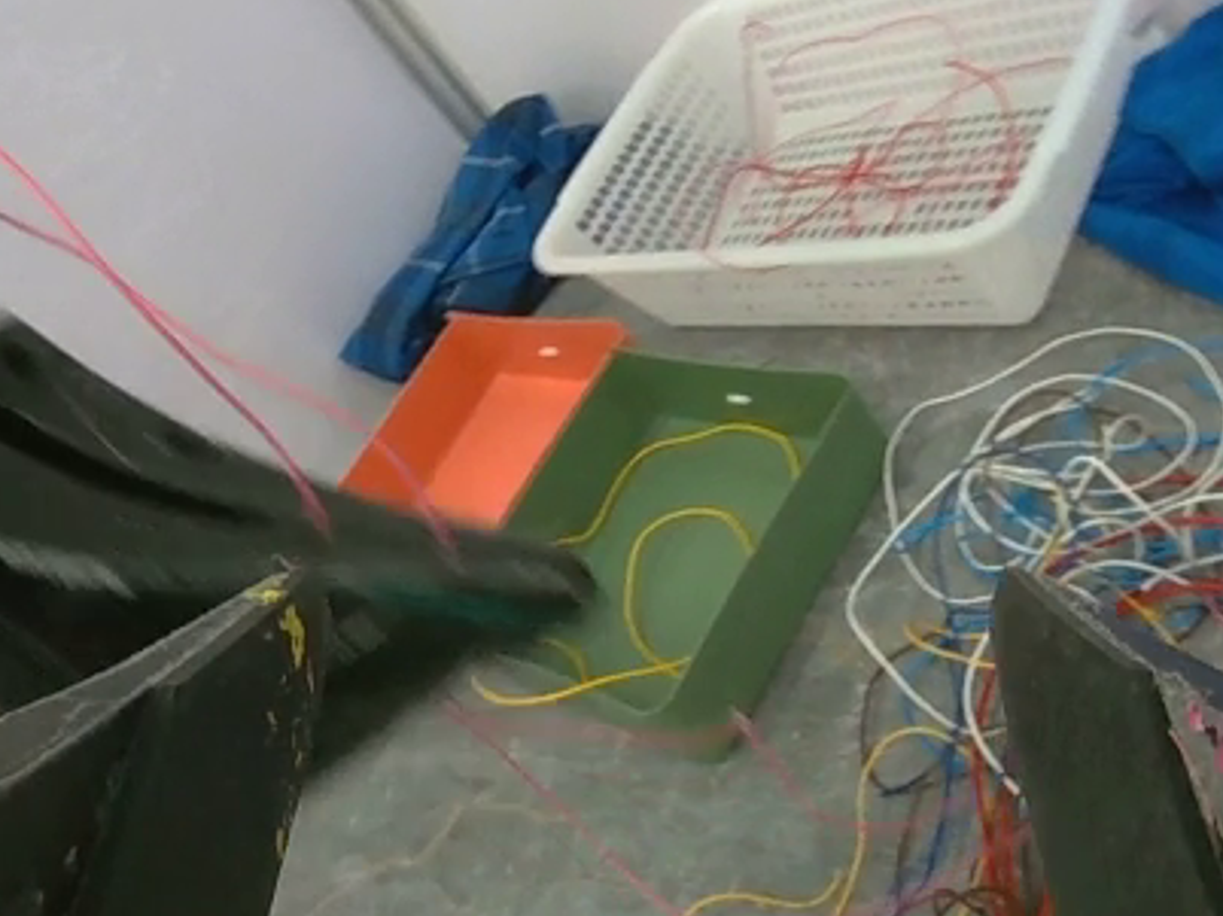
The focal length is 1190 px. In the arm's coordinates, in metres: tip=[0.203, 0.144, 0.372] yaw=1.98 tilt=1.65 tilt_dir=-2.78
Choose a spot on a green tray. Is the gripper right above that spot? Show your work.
Green tray: at (743, 601)
Where the gripper would land: below the image
Gap right in the image ≈ -0.140 m
Gap up in the image ≈ 0.257 m
Image right, in the arm's axes = (cos(yaw), sin(yaw)) = (cos(1.98), sin(1.98)) = (-0.398, 0.917)
Image up, in the arm's axes = (-sin(yaw), cos(yaw)) = (-0.917, -0.398)
Move = gap right × image right + gap up × image up = -0.140 × (-0.398, 0.917) + 0.257 × (-0.917, -0.398) = (-0.180, -0.231) m
New position = tip + move = (0.203, 0.144) + (-0.180, -0.231) = (0.023, -0.087) m
Distance to move = √((-0.180)² + (-0.231)²) = 0.293 m
Lined up (within 0.02 m)? 0.293 ≥ 0.02, so no
